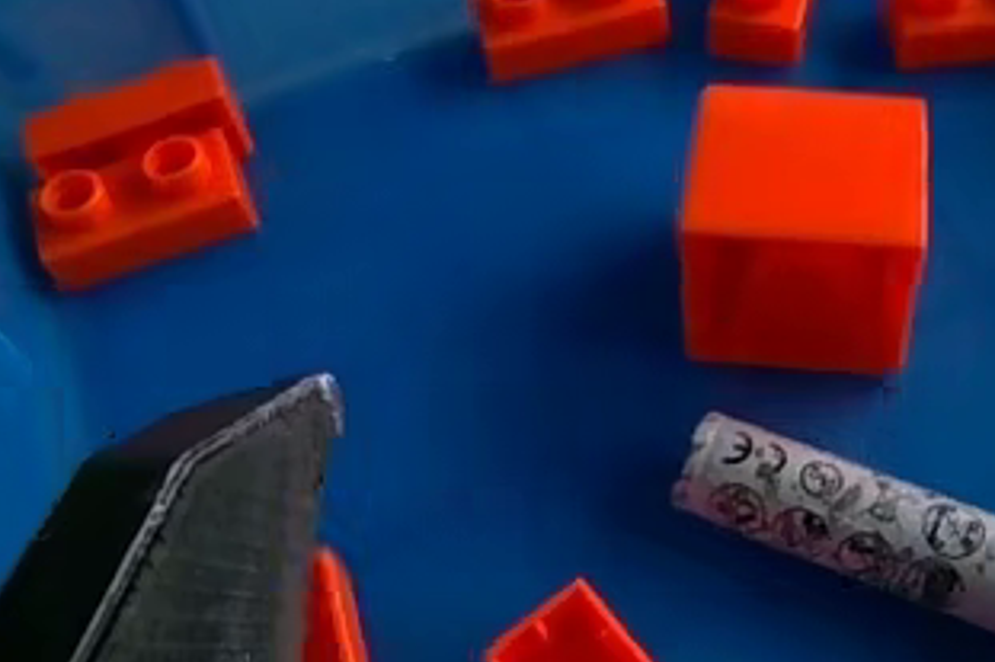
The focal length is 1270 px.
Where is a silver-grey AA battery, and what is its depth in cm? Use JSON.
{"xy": [782, 494], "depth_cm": 16.2}
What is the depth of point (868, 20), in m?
0.22
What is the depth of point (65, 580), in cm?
6.5
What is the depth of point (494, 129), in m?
0.21
